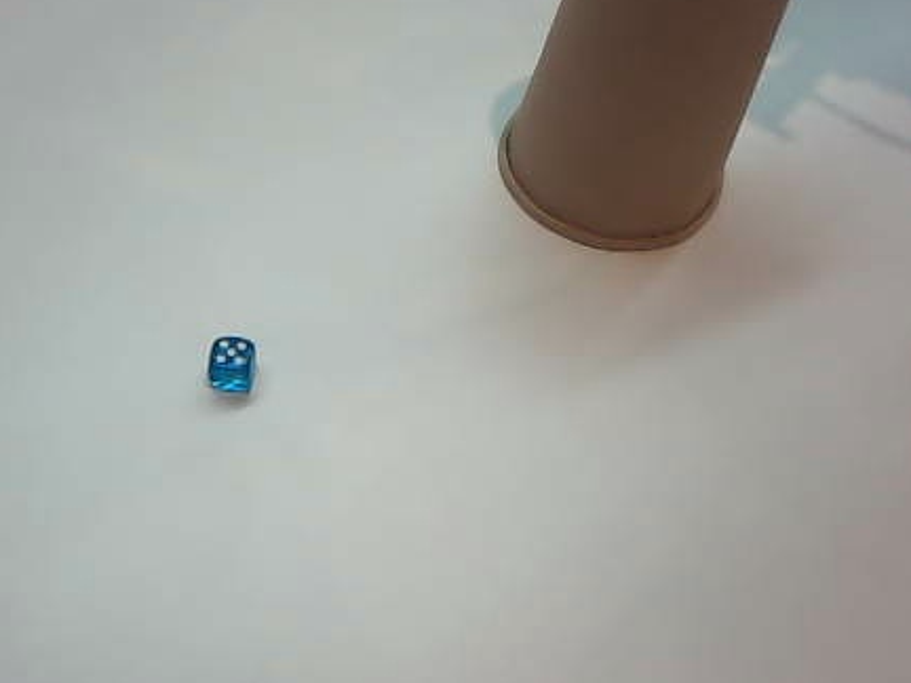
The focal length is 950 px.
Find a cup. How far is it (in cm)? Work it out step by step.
Position in the image: (652, 62)
Edge pixels: (557, 10), (755, 82)
Apparent size = √((755 − 557)² + (82 − 10)²) = 211 px
Actual size ≈ 5.7 cm
Distance from the camera = focal length × actual size ÷ apparent size = 950 × 5.7 ÷ 211 = 25.7 cm
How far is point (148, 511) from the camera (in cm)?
24.3
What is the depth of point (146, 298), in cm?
28.0
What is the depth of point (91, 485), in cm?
24.7
